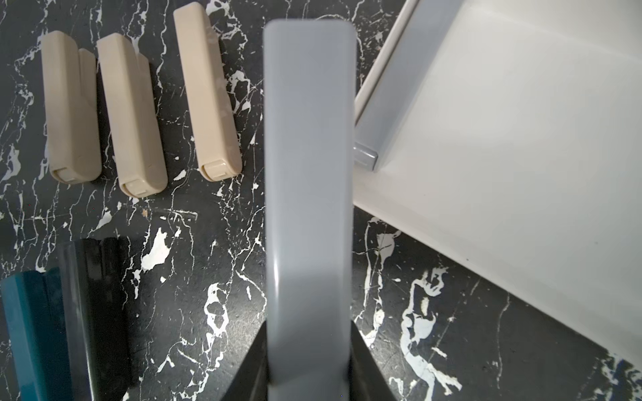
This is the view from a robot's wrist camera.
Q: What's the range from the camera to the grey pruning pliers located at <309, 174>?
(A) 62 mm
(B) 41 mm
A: (A) 62 mm
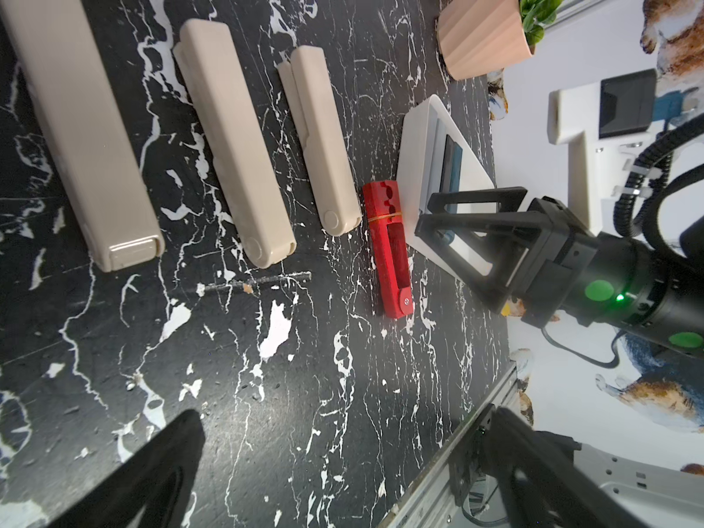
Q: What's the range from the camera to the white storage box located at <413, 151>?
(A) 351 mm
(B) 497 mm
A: (A) 351 mm
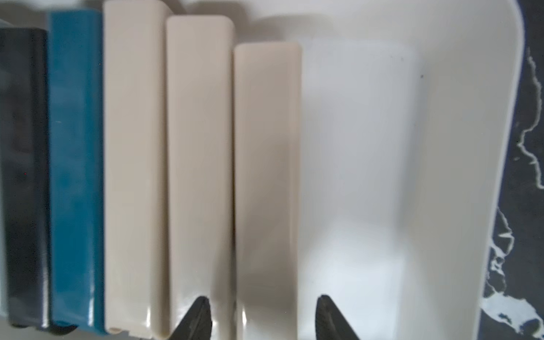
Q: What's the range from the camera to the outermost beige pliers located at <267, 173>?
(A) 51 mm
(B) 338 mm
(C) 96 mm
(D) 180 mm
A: (C) 96 mm
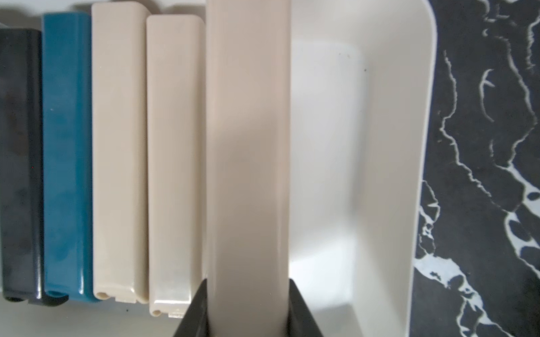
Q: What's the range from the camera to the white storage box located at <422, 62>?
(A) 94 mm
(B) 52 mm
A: (A) 94 mm
